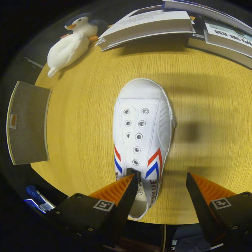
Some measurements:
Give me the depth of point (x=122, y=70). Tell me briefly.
Somewhere near 23 cm.
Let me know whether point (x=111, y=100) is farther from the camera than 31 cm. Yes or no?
no
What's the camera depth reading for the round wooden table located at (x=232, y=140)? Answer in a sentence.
The round wooden table located at (x=232, y=140) sits about 13 cm away.
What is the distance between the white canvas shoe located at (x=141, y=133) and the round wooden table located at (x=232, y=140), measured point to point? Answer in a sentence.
It comes to 16 cm.
